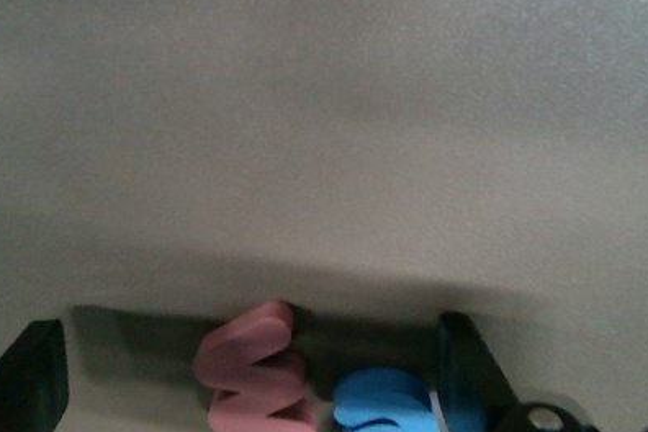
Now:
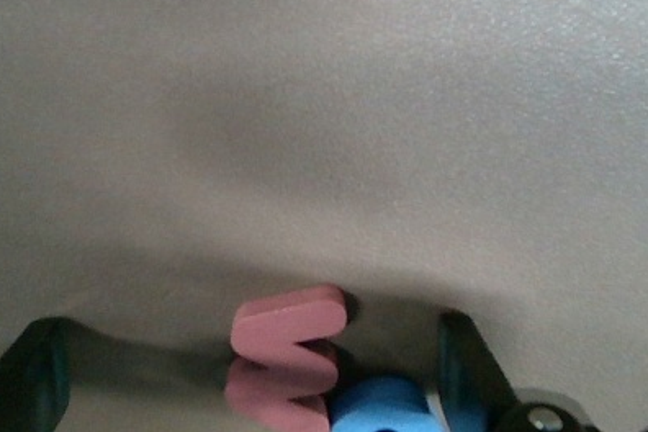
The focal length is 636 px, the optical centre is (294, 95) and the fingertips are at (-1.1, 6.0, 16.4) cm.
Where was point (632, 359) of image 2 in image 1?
out of view
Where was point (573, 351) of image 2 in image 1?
[586, 349]
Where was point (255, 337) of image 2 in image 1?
[216, 361]
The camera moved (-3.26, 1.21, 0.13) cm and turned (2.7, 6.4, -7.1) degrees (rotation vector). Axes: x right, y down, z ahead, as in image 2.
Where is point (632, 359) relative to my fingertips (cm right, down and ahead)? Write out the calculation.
In image 1: out of view, so can't triangulate
Estimated depth ≈ 14.5 cm
Right of the camera = (x − centre x) × depth / focal length = (632 − 294) × 14.5 / 636 = 7.7 cm
Down from the camera = (y − centre y) × depth / focal length = (359 − 95) × 14.5 / 636 = 6.0 cm
Offset = (right, down, depth) − fingertips = (7.7, 6.0, 14.5) − (-1.1, 6.0, 16.4) = (8.8, 0.0, -1.9) cm
If I closed now, would that point be between the fingertips? no
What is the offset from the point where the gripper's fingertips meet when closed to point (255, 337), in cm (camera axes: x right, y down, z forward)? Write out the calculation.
In image 1: (216, 361)
Lens distortion: small
Corrected for the turn = (216, 361) rotated by (-2.7, -6.4, 7.1) degrees = (104, 387)
Shift in x = 104 − 255 = -151 px
Pixels from centre = 104 − 294 = -190 px
Depth = (focal length × move right − pixels from centre × move ahead) / shift = (636 × (-3.26) − (-190) × 0.13) / (-151) = (-2073.36 − (-24.7)) / (-151) = -2048.66 / (-151) = 13.6 cm
Right of the camera = (x − centre x) × depth / focal length = (255 − 294) × 13.6 / 636 = -0.8 cm
Down from the camera = (y − centre y) × depth / focal length = (337 − 95) × 13.6 / 636 = 5.2 cm
Offset = (right, down, depth) − fingertips = (-0.8, 5.2, 13.6) − (-1.1, 6.0, 16.4) = (0.3, -0.8, -2.8) cm
If I closed now, would that point be between the fingertips? maybe
